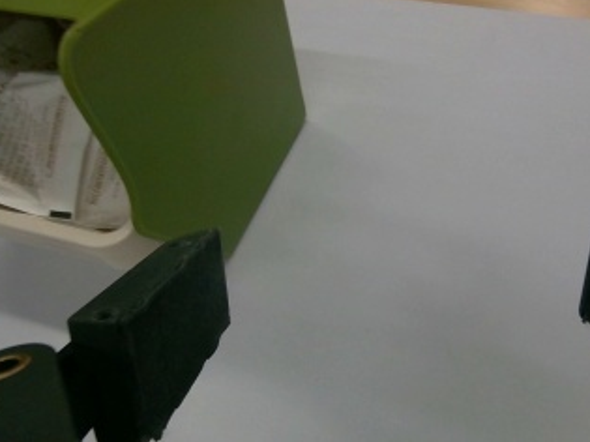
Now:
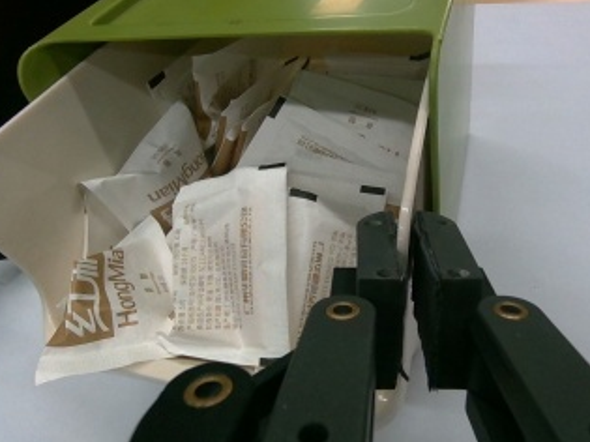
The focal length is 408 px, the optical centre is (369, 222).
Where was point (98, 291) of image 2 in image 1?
out of view
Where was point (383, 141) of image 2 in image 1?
hidden
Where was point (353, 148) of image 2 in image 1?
hidden
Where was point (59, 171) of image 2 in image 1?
out of view
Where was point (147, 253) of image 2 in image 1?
out of view
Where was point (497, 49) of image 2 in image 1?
[365, 42]
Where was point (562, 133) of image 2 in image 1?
[389, 129]
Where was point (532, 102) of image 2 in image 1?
[375, 96]
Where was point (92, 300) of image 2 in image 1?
out of view
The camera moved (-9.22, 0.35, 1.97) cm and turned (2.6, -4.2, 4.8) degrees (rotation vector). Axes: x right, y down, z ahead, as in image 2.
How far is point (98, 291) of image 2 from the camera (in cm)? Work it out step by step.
In image 1: out of view, so can't triangulate
Depth: about 14.0 cm
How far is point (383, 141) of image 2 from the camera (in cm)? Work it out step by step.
In image 1: hidden, so can't triangulate
Depth: about 16.6 cm
